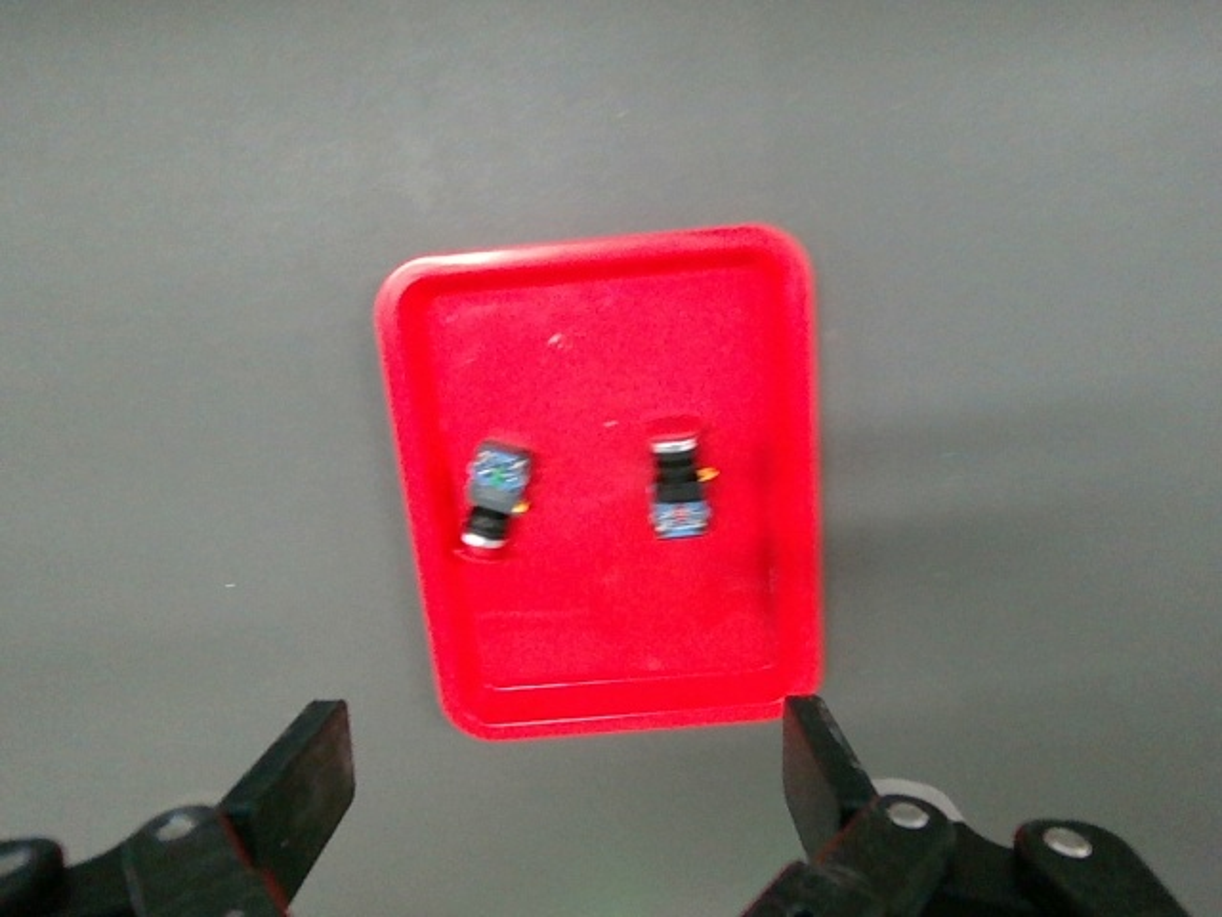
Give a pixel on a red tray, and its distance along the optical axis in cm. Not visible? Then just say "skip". (590, 325), 47.7 cm
